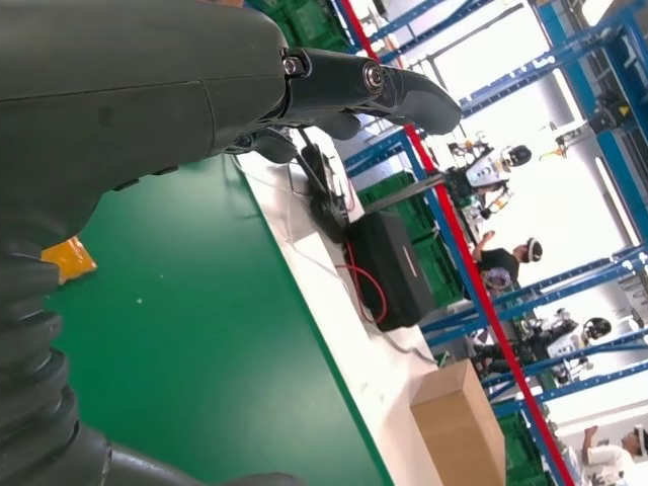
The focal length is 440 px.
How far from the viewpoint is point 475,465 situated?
804 mm

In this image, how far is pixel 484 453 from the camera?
2.623 ft

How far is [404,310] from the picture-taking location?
2.805 feet

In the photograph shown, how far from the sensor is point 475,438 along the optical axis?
31.64 inches

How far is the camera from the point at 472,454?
2.640 ft
